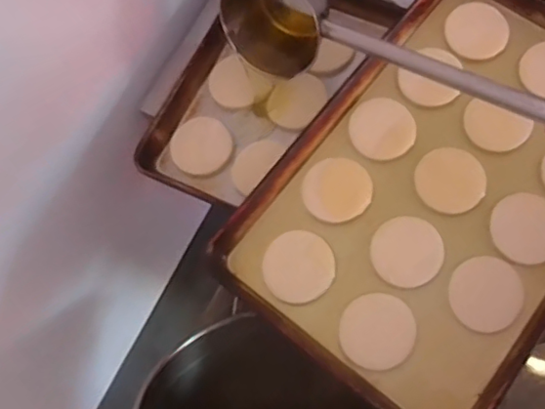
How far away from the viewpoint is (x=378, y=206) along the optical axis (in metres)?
0.819

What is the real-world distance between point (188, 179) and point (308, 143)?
0.198 m

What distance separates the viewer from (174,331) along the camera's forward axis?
1421 mm

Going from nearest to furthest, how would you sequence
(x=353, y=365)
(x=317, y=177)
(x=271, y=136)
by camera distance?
(x=353, y=365) < (x=317, y=177) < (x=271, y=136)

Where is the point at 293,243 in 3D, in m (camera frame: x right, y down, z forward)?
(0.031, 0.052, 0.809)

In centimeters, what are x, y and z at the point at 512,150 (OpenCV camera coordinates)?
(33.2, -7.4, 77.7)

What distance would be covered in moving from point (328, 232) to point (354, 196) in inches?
2.49

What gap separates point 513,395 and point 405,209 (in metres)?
0.910

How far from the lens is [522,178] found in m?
0.773

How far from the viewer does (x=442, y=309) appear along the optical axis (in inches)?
29.44

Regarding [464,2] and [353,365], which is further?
[464,2]

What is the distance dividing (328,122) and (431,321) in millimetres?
307

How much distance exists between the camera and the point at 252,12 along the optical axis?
0.880 m

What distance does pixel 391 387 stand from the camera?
0.731 m

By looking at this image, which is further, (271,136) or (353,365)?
(271,136)

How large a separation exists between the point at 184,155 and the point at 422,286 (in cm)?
41.8

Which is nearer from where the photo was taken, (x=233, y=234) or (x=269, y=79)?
(x=233, y=234)

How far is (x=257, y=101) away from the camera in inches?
36.51

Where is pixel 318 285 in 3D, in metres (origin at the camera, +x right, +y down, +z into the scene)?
(0.065, 0.108, 0.799)

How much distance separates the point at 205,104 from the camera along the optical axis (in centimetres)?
96.3

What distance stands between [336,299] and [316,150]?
207mm

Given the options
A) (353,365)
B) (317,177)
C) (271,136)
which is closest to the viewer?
(353,365)

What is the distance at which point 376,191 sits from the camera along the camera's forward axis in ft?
2.698
